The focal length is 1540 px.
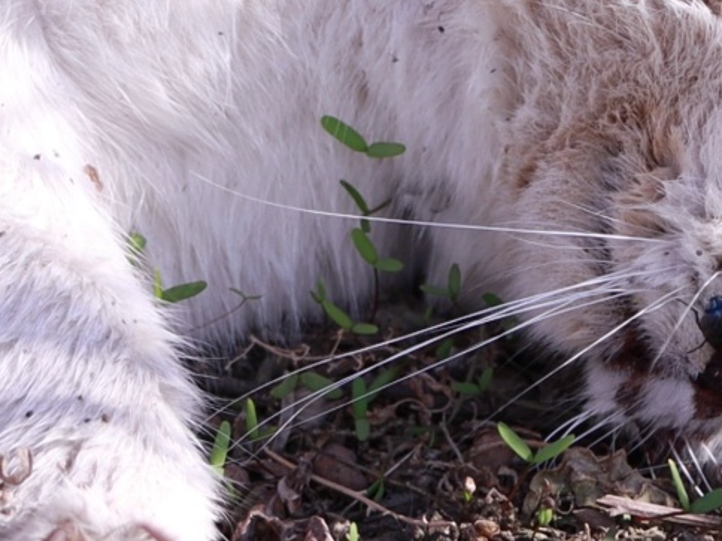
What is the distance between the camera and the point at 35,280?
238 cm

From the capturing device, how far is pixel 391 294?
2.97 m

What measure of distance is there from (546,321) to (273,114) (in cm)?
59

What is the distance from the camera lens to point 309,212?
2756 millimetres

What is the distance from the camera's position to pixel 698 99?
241 cm

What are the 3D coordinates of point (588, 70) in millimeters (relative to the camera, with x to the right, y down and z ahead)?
(375, -330, 2505)

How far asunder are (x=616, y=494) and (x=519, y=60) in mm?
748

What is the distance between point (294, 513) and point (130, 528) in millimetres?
452

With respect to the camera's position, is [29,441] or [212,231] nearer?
[29,441]

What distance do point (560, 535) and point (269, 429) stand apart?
544 mm

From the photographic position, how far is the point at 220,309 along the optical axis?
281 centimetres

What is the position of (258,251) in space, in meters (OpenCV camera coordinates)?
(-0.18, -0.04, 2.78)

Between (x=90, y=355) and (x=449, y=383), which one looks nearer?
(x=90, y=355)

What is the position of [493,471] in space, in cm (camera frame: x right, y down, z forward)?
(23, 34, 263)

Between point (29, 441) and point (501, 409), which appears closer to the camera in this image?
point (29, 441)

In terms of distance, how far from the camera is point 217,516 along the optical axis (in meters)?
2.37

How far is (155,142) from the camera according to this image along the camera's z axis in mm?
2611

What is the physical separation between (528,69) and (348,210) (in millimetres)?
455

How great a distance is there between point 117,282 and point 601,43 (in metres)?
0.87

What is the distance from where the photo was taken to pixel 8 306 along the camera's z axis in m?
2.35

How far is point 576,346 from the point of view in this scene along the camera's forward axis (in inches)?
105
